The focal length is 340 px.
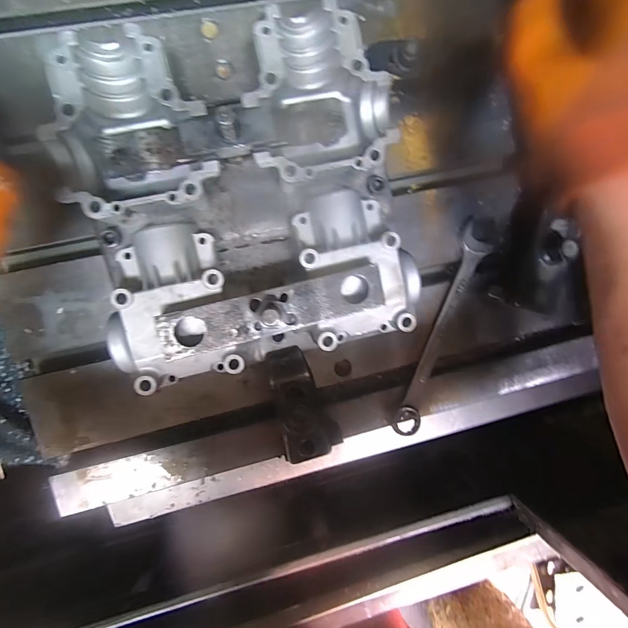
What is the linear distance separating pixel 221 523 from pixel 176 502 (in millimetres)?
245

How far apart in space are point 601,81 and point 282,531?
2.570 ft

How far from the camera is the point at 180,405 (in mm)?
375

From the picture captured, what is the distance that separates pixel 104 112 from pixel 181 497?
1.504 ft

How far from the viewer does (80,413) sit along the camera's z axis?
0.369 meters

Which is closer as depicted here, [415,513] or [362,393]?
[362,393]

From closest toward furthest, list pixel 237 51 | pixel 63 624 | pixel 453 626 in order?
pixel 237 51, pixel 63 624, pixel 453 626

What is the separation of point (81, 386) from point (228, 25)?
0.413 m

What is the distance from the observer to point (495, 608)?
100.6 cm

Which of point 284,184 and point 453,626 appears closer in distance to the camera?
point 284,184

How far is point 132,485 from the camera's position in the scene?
0.375 m

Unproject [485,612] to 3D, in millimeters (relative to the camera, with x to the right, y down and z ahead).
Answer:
(505, 878, 998)

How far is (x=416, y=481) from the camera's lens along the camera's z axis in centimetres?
71.9

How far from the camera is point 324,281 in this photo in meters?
0.299

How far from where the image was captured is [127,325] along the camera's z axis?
0.985ft

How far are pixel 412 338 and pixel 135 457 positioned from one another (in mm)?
343

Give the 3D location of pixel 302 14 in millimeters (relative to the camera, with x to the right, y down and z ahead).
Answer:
(-10, -260, 295)

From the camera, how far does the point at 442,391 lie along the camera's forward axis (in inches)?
16.25

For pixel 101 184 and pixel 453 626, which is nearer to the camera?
pixel 101 184

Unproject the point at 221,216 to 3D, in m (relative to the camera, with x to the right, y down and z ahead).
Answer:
(-0.093, -0.098, 0.341)

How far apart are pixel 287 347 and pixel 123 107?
0.265 meters

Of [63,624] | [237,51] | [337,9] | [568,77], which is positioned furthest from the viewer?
[63,624]

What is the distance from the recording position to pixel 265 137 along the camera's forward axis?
30.3 centimetres
